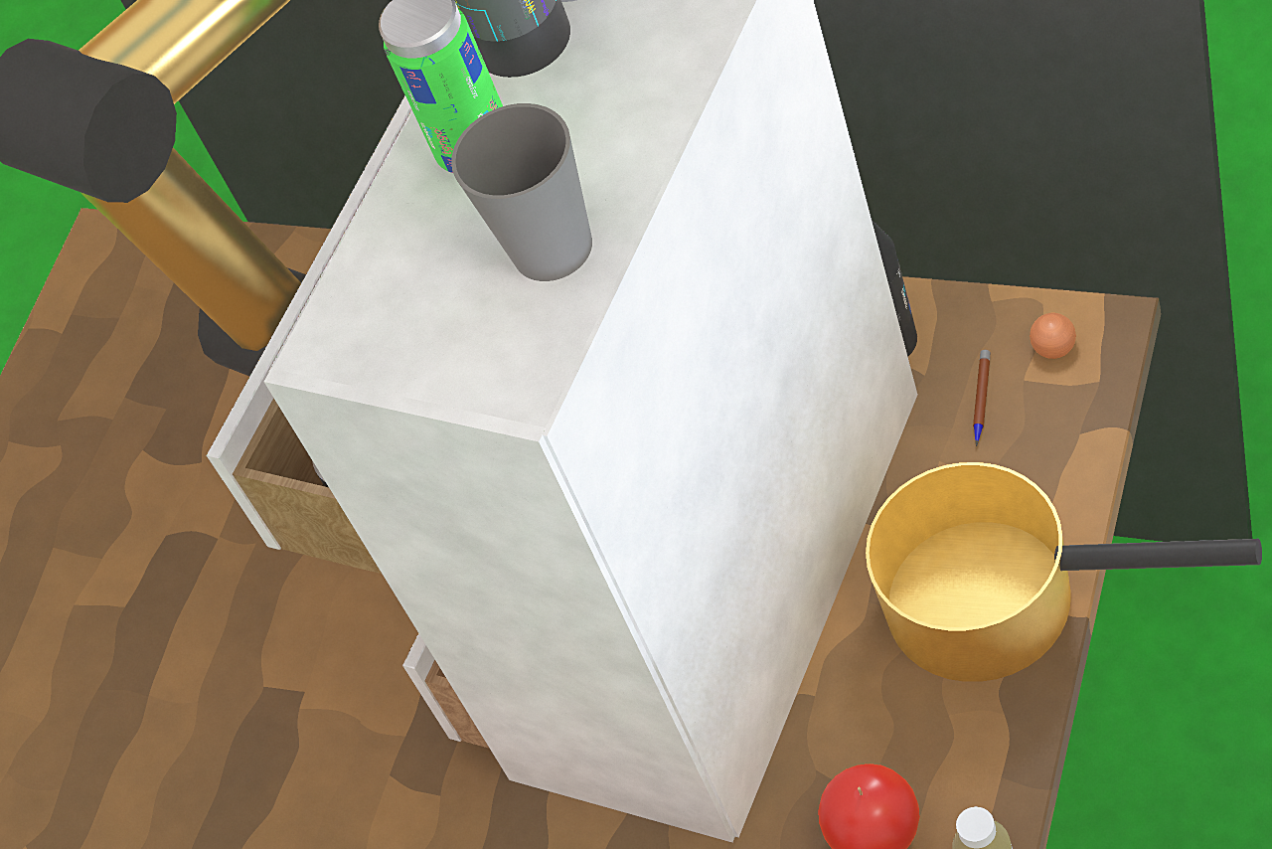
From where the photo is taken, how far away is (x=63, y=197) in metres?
4.08

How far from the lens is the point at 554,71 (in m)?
1.92

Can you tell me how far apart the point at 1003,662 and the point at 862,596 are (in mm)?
160

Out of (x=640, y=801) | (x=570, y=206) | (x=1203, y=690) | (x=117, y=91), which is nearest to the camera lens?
(x=570, y=206)

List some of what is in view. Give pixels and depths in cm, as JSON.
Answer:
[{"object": "ball", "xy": [1052, 335], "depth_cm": 240.0}, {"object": "pot", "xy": [995, 569], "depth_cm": 231.4}]

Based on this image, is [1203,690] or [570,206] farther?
[1203,690]

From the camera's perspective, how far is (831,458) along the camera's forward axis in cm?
225.9

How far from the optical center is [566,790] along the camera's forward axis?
2281 mm

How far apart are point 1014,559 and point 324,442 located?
0.73 metres

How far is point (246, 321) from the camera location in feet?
7.78

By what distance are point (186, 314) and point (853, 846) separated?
1.00m

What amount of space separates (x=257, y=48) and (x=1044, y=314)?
100.0 cm

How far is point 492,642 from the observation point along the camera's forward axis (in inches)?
81.09

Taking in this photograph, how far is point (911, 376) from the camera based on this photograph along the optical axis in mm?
2419

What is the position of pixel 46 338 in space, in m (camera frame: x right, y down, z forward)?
(-0.629, -0.092, 2.757)

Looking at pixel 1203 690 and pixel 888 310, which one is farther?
pixel 1203 690

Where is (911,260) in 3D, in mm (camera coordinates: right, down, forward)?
(310, -184, 2904)

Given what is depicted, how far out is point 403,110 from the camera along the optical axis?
217.2 centimetres
